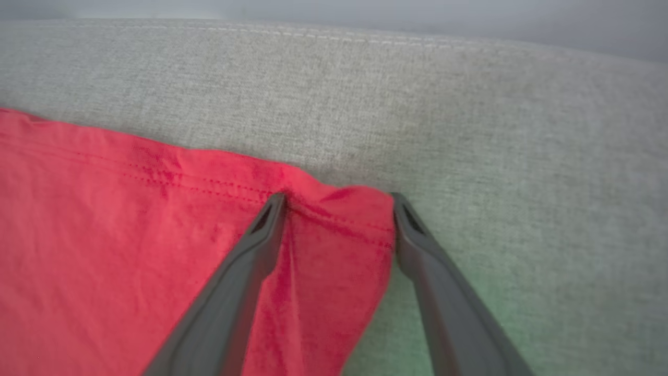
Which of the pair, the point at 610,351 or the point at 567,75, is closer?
the point at 610,351

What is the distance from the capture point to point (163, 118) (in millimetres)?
133

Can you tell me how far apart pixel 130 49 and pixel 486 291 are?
8.81 inches

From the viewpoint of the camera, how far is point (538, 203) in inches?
3.79

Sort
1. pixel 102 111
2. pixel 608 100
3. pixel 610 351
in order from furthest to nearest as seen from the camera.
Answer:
pixel 102 111 > pixel 608 100 > pixel 610 351

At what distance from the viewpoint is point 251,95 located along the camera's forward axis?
0.128m

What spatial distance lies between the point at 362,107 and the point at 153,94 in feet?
0.380

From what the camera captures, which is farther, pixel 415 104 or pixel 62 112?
pixel 62 112

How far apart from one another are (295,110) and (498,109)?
9.0cm

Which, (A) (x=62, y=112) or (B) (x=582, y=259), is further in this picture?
(A) (x=62, y=112)

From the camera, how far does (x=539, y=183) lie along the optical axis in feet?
0.321

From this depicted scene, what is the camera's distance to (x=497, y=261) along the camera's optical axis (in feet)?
0.305

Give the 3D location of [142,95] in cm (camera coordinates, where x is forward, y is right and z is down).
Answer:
(13.9, -10.7, -5.1)

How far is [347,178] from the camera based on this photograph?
0.108 m

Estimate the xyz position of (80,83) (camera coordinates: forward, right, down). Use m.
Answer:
(0.149, -0.155, -0.064)

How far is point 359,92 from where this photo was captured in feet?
0.392

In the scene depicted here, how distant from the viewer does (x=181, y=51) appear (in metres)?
0.144

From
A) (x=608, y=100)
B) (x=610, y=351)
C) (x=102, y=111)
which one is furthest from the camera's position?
(x=102, y=111)

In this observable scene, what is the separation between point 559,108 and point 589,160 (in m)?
0.025

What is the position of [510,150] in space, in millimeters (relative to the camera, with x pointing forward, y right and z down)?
(103, 73, -15)

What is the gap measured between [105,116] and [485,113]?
0.196 m

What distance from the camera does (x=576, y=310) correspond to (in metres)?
0.085

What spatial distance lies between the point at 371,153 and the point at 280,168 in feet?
0.134
